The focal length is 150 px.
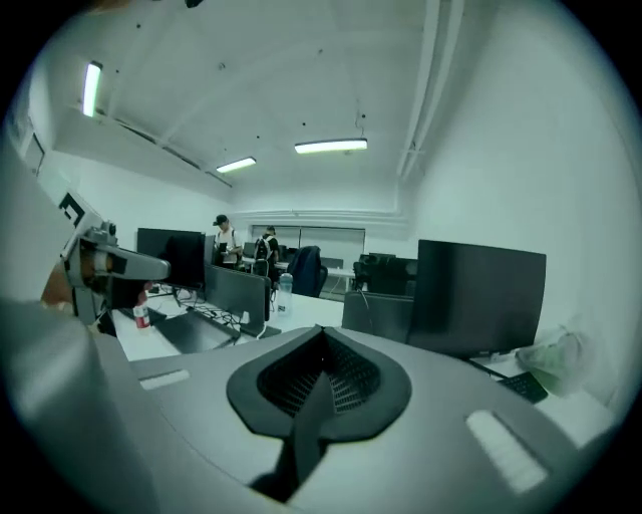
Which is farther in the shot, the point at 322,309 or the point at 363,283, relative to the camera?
the point at 363,283

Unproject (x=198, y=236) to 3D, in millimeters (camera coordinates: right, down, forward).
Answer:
(-728, -101, 737)

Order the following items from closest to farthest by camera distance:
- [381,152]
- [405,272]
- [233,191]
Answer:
[405,272], [381,152], [233,191]

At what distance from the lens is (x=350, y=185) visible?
323.0 cm

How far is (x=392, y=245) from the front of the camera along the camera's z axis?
3256 mm

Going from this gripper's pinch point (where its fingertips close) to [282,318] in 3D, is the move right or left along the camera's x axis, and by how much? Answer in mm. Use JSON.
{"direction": "left", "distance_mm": 220}

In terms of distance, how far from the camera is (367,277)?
102.86 inches

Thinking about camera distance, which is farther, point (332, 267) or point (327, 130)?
point (332, 267)

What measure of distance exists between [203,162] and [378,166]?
187.59 inches

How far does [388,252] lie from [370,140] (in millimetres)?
2381

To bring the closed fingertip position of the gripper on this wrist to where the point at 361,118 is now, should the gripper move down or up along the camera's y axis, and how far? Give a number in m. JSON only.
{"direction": "up", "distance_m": 2.263}

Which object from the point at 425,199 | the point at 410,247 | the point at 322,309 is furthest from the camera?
the point at 410,247

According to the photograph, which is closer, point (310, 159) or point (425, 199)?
point (425, 199)

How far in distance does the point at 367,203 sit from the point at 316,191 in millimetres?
1265

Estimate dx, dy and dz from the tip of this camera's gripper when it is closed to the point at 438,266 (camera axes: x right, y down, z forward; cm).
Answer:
(33.7, -1.6, 25.8)

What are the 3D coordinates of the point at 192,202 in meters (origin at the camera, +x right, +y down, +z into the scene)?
(-3.553, -1.402, 3.253)

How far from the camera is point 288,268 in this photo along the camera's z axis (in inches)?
65.51

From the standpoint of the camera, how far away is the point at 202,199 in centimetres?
355.2

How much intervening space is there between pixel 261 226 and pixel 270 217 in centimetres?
71.3

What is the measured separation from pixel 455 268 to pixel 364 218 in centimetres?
317.4

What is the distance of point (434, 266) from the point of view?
368mm

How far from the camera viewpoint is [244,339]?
55.2cm

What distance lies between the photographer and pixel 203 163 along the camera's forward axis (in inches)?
129.39

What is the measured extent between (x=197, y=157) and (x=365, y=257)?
198.68 inches

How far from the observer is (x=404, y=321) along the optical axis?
48.3 centimetres

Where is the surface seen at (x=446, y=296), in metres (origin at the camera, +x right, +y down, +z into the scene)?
(0.358, 0.124, 0.352)

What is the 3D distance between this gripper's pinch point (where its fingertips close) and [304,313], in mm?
876
